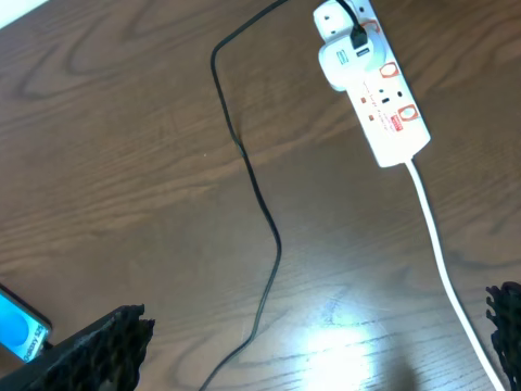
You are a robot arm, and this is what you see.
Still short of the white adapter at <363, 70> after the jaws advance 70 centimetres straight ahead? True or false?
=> False
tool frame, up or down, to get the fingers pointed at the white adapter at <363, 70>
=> up
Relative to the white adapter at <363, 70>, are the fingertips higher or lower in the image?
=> Lower
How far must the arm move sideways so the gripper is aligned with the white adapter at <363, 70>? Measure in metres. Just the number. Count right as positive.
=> 0.059
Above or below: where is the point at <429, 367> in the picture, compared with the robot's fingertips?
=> Below
